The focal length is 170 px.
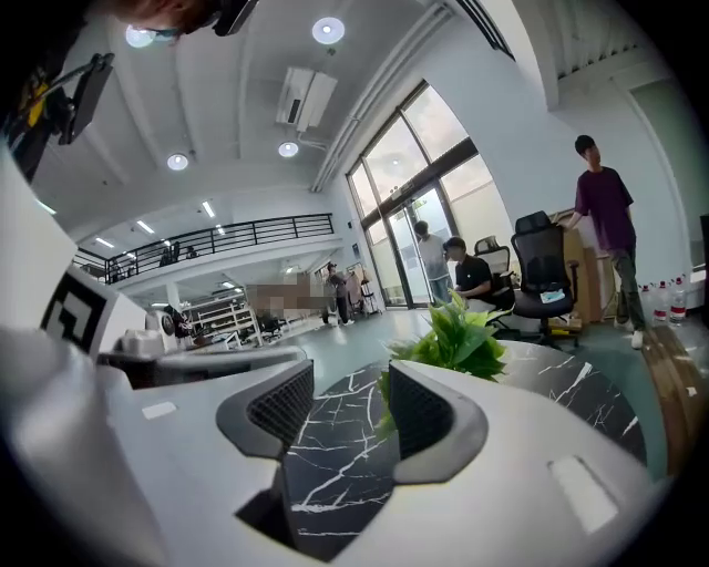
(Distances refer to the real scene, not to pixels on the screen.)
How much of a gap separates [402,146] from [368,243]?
2.726 meters

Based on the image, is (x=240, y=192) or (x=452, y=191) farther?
(x=240, y=192)

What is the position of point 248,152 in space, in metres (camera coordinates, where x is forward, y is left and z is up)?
(3.608, 3.027, 3.699)

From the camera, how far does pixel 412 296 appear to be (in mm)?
4053

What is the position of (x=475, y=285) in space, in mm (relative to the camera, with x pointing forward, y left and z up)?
(1494, -1244, -42)

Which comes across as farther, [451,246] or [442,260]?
[442,260]

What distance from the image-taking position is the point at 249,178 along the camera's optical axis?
13.951ft

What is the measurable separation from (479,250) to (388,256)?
278.7 centimetres

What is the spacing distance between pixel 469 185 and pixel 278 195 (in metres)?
5.306

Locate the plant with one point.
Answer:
[454, 339]

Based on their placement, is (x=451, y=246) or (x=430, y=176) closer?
(x=451, y=246)

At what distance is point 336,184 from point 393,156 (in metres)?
2.293

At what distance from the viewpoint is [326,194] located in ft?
18.647

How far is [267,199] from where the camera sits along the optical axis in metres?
4.731

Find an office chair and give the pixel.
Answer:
(548, 277)

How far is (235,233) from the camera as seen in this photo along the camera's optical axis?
4.282m

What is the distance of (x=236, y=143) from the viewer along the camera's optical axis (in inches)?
126.44

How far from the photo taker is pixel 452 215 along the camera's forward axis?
8.701 ft

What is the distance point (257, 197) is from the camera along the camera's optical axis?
15.046 ft
